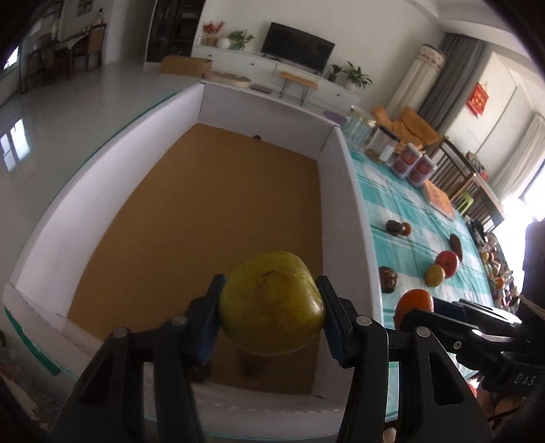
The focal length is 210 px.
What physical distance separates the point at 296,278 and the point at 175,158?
0.311 metres

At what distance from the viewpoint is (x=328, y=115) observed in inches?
88.84

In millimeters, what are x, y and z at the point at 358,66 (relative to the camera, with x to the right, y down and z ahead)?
(1160, -2076, 1991)

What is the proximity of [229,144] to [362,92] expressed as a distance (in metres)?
2.825

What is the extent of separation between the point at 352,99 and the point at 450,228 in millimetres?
2400

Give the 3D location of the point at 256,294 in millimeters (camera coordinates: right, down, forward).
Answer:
(-5, 27, 80)

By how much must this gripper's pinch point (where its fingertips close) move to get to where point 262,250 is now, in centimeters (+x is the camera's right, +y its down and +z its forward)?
(-1.0, -0.3, 13.4)

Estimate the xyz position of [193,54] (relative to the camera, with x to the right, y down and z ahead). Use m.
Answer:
(-0.998, -2.256, 1.945)

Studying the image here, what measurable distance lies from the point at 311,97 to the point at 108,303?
9.353 ft

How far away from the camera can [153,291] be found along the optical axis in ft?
0.618

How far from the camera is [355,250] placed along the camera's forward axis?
208 mm

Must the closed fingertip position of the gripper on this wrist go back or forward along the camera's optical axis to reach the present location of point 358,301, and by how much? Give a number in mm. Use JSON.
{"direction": "forward", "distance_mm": 43}

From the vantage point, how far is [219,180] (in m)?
0.314

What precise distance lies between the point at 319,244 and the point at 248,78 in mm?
2714

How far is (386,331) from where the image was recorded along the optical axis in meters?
0.066

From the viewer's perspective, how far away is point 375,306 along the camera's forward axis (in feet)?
0.500

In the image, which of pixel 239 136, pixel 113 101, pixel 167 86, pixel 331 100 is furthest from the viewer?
pixel 331 100

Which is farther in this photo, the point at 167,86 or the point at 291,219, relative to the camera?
the point at 167,86

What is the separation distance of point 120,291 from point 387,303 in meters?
0.364

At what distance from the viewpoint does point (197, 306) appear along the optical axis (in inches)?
3.32

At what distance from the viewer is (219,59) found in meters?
2.015

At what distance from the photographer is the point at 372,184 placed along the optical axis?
0.493 m

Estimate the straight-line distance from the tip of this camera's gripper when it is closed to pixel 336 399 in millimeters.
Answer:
135

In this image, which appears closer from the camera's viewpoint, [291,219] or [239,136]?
[291,219]

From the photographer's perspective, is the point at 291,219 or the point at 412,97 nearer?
the point at 291,219

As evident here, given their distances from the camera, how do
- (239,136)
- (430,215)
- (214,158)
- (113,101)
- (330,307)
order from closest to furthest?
(330,307) → (214,158) → (239,136) → (430,215) → (113,101)

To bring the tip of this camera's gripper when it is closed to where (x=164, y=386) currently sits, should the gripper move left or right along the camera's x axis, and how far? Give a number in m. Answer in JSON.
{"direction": "left", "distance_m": 0.030}
